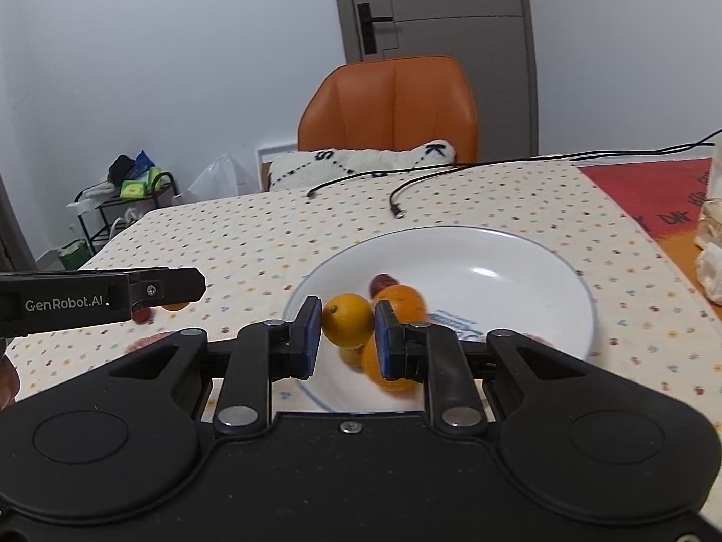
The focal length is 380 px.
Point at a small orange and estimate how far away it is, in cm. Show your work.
Pixel: (409, 307)
Opposite edges: (382, 289), (425, 317)
Size in the image = √((425 - 382)² + (317 - 289)²) = 51 px
Real size ≈ 3.5 cm
Distance from the camera = focal length · real size / size in the image = 380 · 3.5 / 51 = 26.1 cm
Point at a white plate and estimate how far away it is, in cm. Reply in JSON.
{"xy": [480, 279], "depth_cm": 29.8}
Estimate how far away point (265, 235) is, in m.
0.467
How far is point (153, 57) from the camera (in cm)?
167.2
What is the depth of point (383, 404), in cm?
21.2
